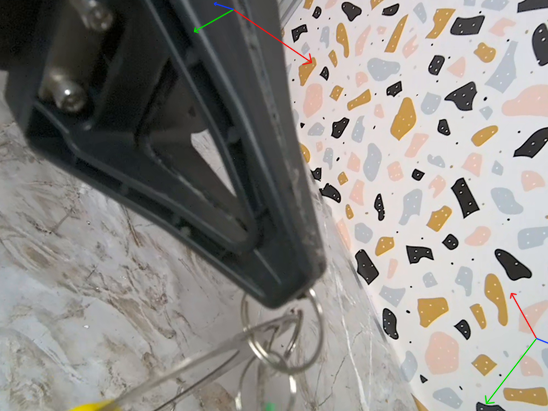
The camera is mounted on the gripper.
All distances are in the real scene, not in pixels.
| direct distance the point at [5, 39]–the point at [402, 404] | 592 millimeters. |
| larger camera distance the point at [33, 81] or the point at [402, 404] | The point at [402, 404]. |
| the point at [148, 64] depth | 87 millimeters. |
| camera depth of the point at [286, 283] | 76 millimeters. |
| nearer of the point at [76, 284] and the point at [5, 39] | The point at [5, 39]. |
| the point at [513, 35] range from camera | 539 millimeters. |
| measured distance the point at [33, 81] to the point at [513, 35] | 624 millimeters. |
